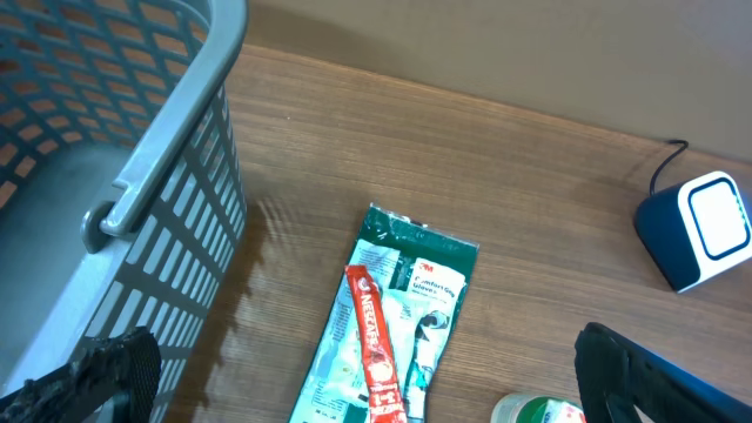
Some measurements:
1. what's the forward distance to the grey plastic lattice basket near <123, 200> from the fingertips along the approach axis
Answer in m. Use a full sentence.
Only counting the approach direction, the grey plastic lattice basket near <123, 200> is forward of the fingertip plane by 0.072 metres.
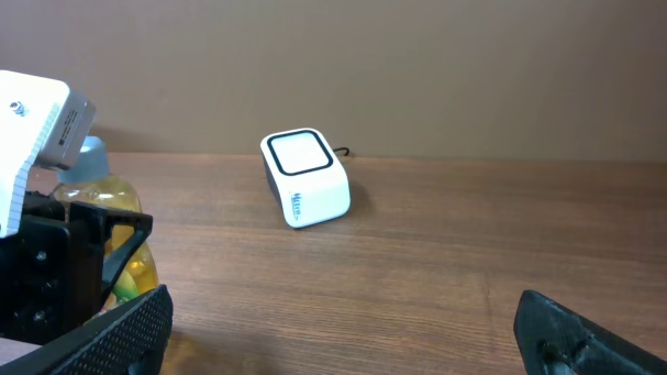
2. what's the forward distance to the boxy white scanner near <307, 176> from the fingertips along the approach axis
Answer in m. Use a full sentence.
Only counting the approach direction, the boxy white scanner near <307, 176> is forward of the fingertip plane by 0.329 metres.
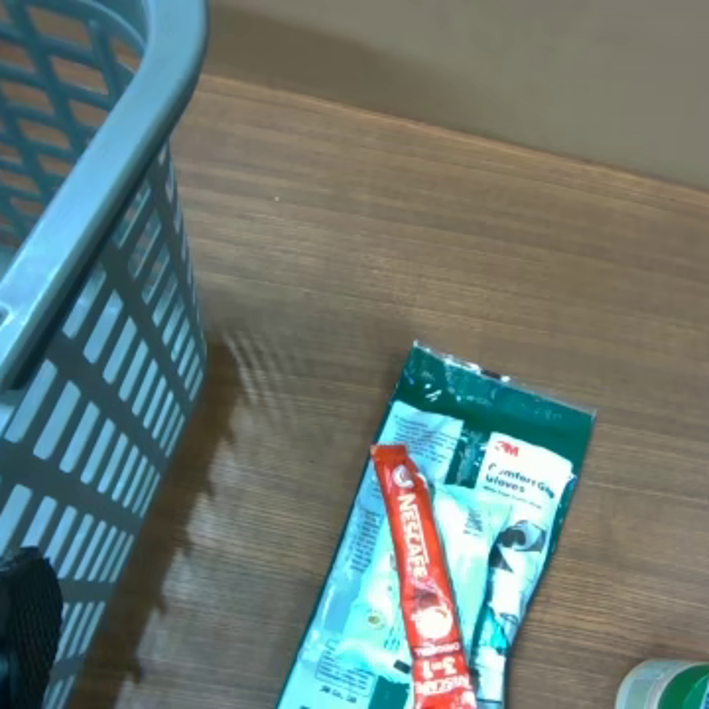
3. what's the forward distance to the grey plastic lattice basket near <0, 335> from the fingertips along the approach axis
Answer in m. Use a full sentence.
Only counting the approach direction, the grey plastic lattice basket near <0, 335> is forward of the fingertip plane by 0.073 metres.
